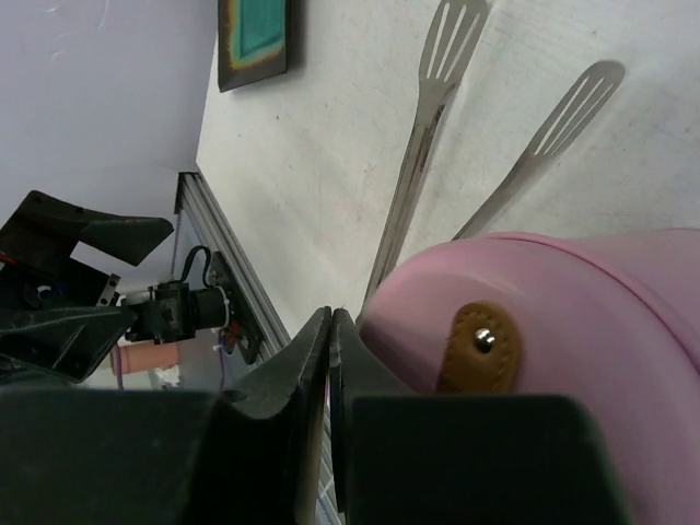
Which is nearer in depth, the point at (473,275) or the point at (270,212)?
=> The point at (473,275) is closer.
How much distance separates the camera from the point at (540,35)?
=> Depth: 25.2 cm.
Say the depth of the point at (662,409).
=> I'd say 7.6 cm.
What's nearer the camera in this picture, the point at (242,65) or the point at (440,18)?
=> I'd say the point at (440,18).
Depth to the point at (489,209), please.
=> It's roughly 28.4 cm from the lens.
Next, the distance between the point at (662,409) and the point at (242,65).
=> About 59.5 cm.
